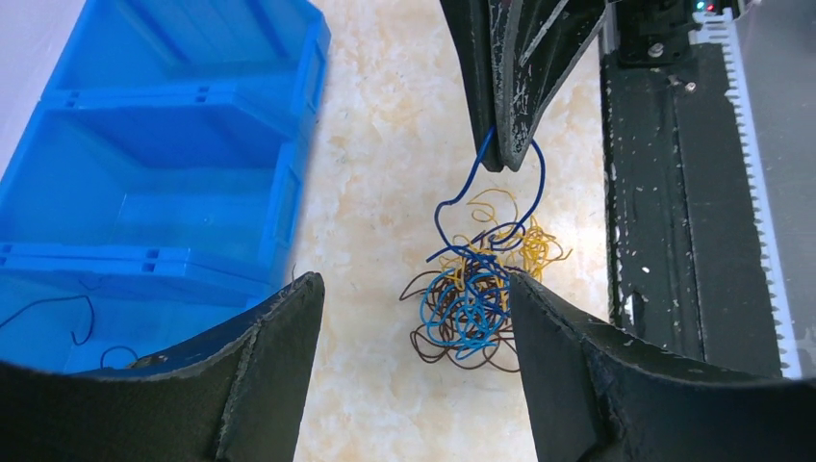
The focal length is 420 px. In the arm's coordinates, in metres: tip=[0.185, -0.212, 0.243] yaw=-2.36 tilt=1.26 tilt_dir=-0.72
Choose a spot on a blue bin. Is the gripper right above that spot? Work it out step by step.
Blue bin: pixel (151, 187)
Going straight down, the gripper lands at: (470, 348)
Gap right in the image: about -0.352 m
Gap up in the image: about 0.185 m
Image right, in the arm's axes = (cos(yaw), sin(yaw)) = (cos(-2.36), sin(-2.36)) = (-0.710, -0.704)
Image up, in the arm's axes = (-sin(yaw), cos(yaw)) = (0.704, -0.710)
Move = gap right * image right + gap up * image up = -0.352 * (-0.710, -0.704) + 0.185 * (0.704, -0.710) = (0.380, 0.116) m
New position = tip + move = (0.185, -0.212) + (0.380, 0.116) = (0.565, -0.096) m
Distance to move = sqrt(0.380^2 + 0.116^2) = 0.397 m
Lined up (within 0.02 m)? 0.397 >= 0.02, so no
